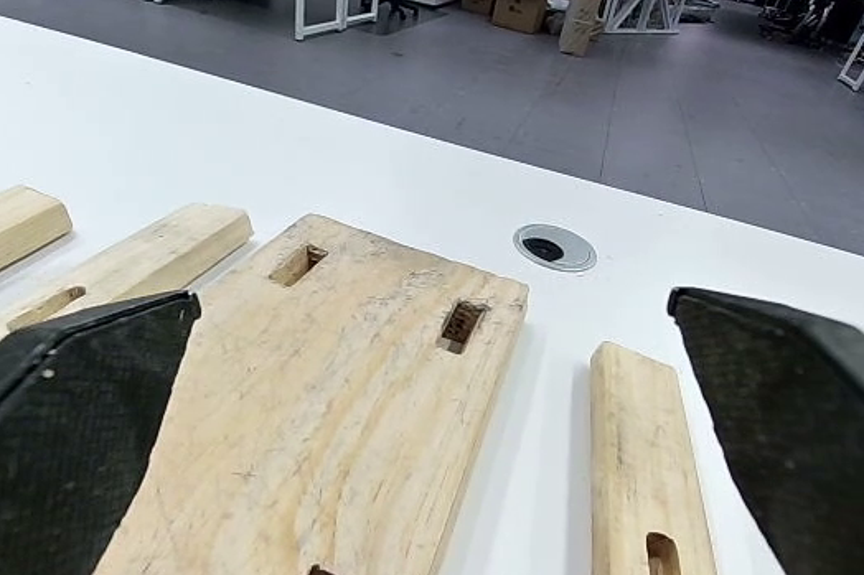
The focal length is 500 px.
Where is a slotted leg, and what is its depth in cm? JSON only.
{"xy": [647, 508], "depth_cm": 18.0}
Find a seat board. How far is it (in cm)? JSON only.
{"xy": [327, 389], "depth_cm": 19.5}
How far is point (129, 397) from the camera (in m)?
0.075
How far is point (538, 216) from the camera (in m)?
0.397
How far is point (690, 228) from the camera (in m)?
0.418
